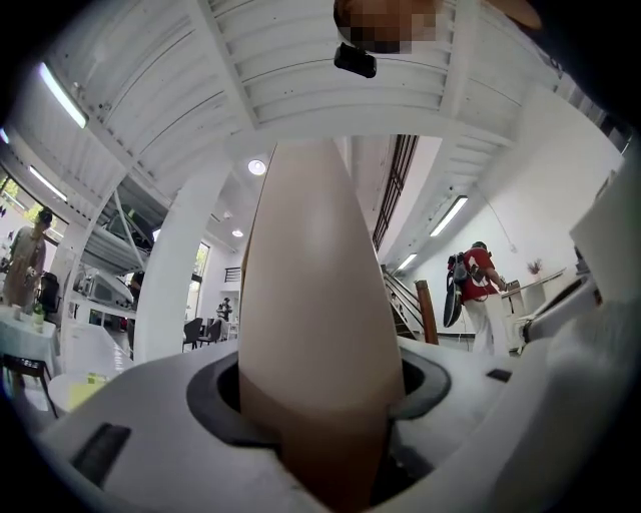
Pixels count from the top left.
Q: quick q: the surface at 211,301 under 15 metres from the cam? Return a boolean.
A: true
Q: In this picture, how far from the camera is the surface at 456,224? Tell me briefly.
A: 2.61 metres, roughly.
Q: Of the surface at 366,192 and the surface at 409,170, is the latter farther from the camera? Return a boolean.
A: false
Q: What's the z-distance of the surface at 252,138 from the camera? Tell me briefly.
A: 1.20 metres, roughly.
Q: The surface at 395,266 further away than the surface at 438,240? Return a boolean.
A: true
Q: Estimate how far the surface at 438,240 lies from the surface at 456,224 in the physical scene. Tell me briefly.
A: Around 0.82 metres, point to point.
